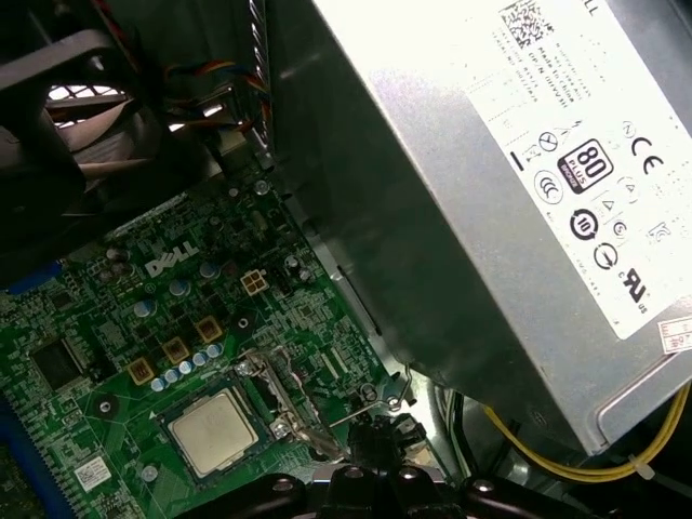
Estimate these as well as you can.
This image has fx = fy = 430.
Quick one: the surface at [147, 401] nearer the lens than the surface at [636, 258]? (yes/no) no
Which of these is closer to the viewer: the surface at [7, 307] or the grey power supply box at pixel [488, 162]? the grey power supply box at pixel [488, 162]
What's the range from the camera to the surface at [511, 201], in cm? 8.9 centimeters
How far is the surface at [4, 137] from me, looking through this camera, in cm? 10.4 centimeters
Estimate the true distance between the surface at [614, 180] and the surface at [88, 62]. Answer in cm. 11.2 centimeters
